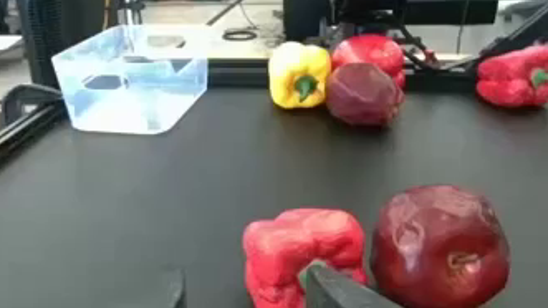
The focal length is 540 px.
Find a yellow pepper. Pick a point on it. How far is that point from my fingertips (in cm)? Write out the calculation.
Where the fingertips would meet: pixel (248, 287), depth ≈ 11.0 cm
Yellow pepper: pixel (298, 75), depth ≈ 60.8 cm
Ahead = object depth - fingertip depth = 60.8 - 11.0 = 49.8 cm
Right of the fingertips ≈ 10.4 cm
Down from the fingertips ≈ -15.3 cm
Total distance = sqrt(ahead^2 + right^2 + down^2) = sqrt(49.8^2 + 10.4^2 + (-15.3)^2) = 53.1 cm
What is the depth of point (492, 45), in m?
0.641
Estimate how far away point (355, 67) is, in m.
0.568
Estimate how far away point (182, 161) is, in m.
0.527
